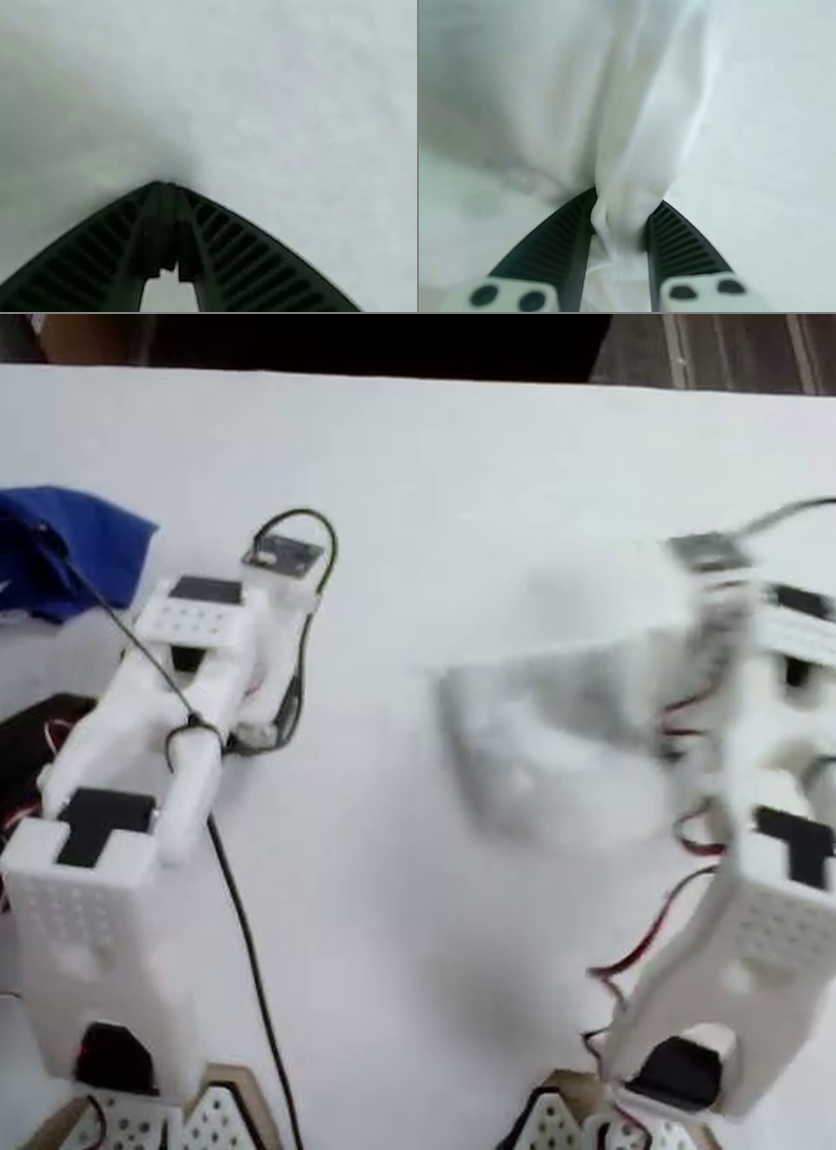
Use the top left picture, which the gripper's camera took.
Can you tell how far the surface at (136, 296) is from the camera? 11.3 cm
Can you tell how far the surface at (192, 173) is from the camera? 14.0 cm
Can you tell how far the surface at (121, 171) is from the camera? 13.7 cm
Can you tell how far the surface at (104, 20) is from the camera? 11.9 cm
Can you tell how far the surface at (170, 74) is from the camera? 12.6 cm
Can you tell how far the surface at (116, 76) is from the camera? 12.5 cm
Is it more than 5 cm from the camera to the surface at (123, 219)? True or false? true
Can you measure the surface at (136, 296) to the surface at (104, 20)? 5.4 cm
